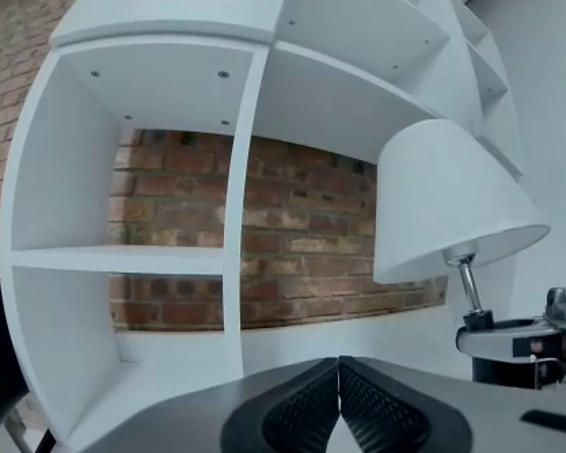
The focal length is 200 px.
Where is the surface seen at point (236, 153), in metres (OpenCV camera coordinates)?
(-0.045, -0.068, 0.195)

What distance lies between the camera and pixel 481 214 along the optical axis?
0.106 metres

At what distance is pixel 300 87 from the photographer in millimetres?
275

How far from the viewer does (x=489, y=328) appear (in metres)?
0.128

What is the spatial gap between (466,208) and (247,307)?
1.571 ft

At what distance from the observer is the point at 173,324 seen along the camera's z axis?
0.444 meters

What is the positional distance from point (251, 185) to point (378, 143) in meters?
0.300

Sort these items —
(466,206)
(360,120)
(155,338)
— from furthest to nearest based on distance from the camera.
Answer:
(155,338) > (360,120) > (466,206)

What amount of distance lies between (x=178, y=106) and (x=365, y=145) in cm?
36.7

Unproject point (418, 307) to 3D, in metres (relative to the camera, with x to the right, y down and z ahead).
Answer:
(0.483, 0.290, 0.595)

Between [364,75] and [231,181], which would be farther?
[364,75]

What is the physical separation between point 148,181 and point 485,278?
37.40 inches

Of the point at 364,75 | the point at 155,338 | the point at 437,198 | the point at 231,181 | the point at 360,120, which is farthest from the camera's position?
the point at 155,338

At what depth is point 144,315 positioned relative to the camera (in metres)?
0.433

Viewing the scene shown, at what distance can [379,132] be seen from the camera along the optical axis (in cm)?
35.1

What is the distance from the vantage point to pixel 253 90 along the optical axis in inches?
7.90

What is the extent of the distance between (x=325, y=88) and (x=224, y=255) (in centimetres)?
26.3

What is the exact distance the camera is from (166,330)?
17.28 inches

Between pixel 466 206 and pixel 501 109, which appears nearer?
pixel 466 206

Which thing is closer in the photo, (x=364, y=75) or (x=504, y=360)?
(x=504, y=360)

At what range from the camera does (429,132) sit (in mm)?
165

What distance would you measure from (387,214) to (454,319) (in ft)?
2.160

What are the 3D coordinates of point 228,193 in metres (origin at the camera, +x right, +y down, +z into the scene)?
(-0.050, -0.031, 0.192)
